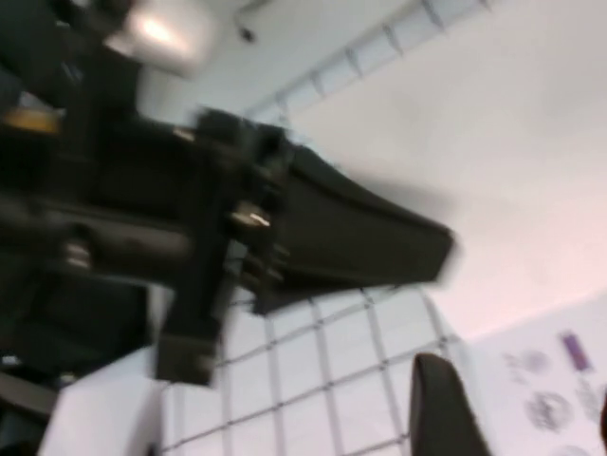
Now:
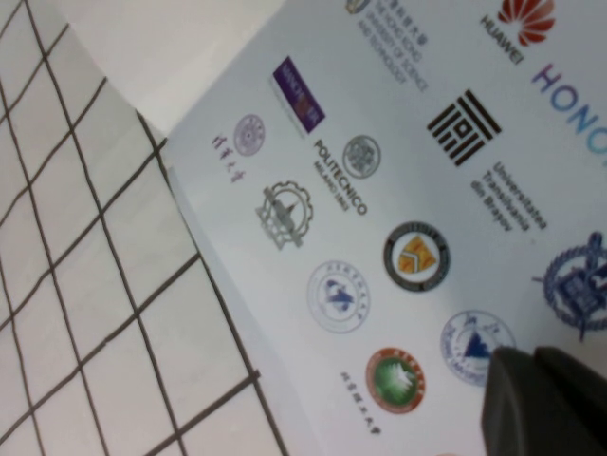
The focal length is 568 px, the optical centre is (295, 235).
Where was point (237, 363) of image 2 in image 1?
out of view
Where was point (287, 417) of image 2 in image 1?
out of view
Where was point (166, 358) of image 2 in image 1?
out of view
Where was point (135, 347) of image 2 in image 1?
out of view
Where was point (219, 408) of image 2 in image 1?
out of view
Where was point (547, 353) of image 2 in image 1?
on the gripper
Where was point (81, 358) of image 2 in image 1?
out of view
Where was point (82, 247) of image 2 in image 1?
[348, 383]
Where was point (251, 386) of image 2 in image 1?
out of view
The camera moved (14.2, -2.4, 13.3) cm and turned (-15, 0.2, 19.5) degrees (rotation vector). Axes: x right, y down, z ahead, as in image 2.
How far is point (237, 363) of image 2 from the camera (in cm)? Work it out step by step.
Same point in image 1: out of view, so can't triangulate
Depth by eye ≈ 20.0 cm
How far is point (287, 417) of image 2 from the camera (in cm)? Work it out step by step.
Same point in image 1: out of view, so can't triangulate
Depth by eye ≈ 18.5 cm
